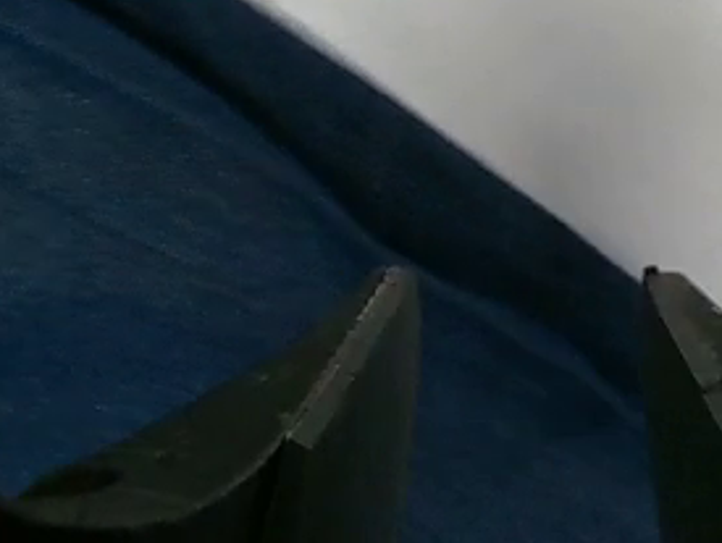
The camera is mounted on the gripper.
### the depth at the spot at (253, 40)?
I'd estimate 17.8 cm.

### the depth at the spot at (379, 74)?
I'd estimate 18.9 cm.

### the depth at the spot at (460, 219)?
I'd estimate 19.6 cm.

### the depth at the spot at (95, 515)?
I'd estimate 6.7 cm.

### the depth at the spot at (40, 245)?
I'd estimate 19.1 cm.

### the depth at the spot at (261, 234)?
I'd estimate 19.3 cm.

